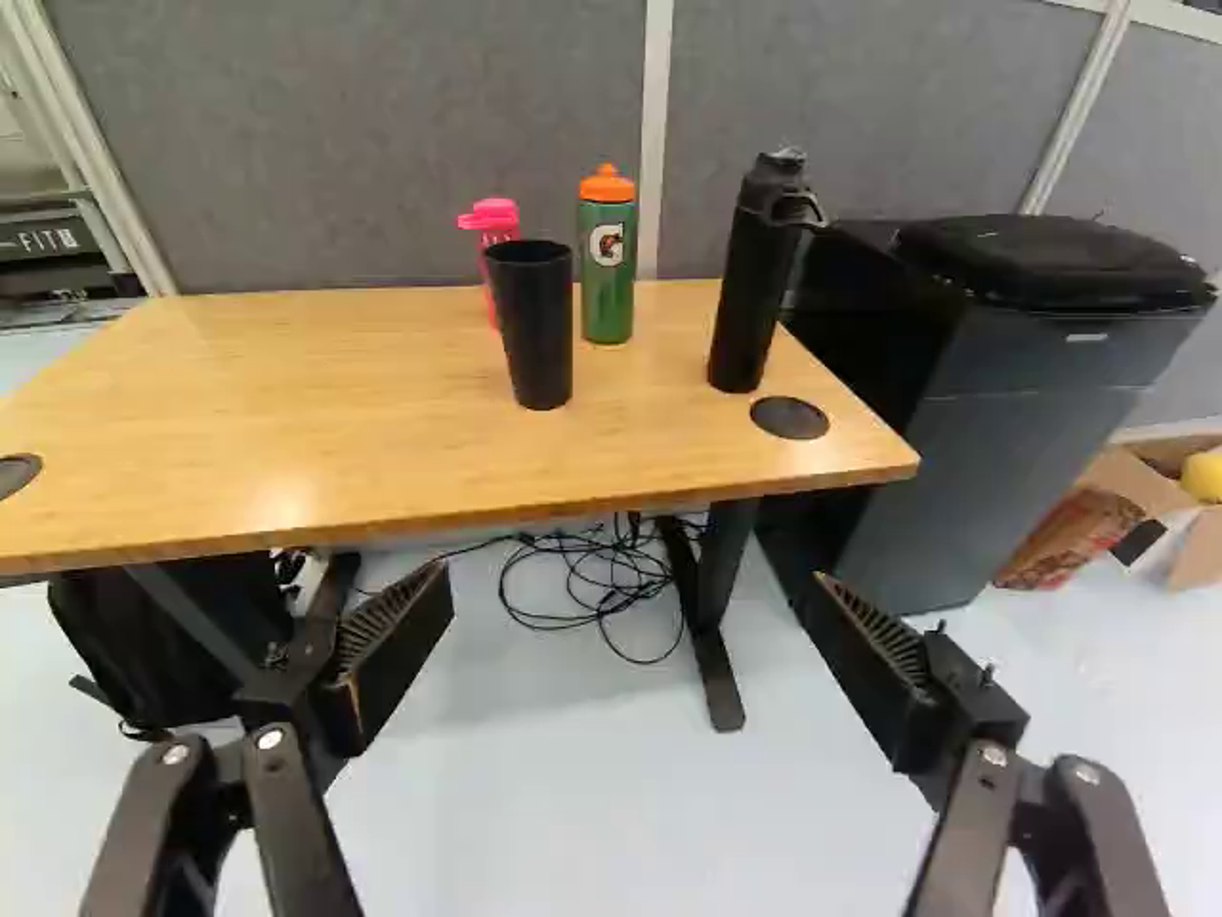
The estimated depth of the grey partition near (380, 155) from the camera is 731mm.
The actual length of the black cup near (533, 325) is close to 180mm.
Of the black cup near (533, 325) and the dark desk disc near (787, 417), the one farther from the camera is the dark desk disc.
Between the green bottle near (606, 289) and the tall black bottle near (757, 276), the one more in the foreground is the tall black bottle.
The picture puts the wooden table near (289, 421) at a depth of 509mm.
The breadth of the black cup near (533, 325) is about 80mm.
